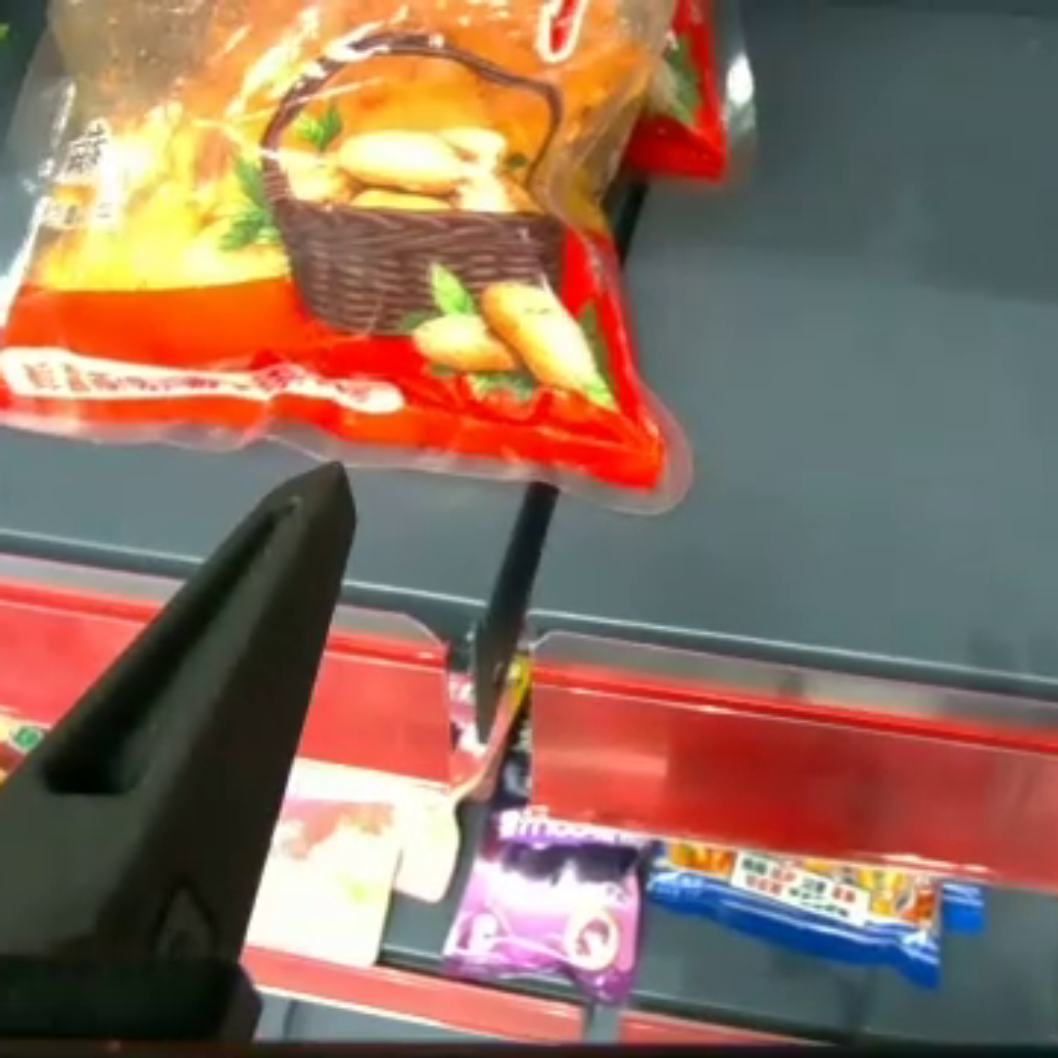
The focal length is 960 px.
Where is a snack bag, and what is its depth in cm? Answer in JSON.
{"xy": [312, 268], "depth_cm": 20.6}
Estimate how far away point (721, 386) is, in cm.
24.1
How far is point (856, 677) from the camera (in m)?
0.194
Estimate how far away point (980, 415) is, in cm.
23.8
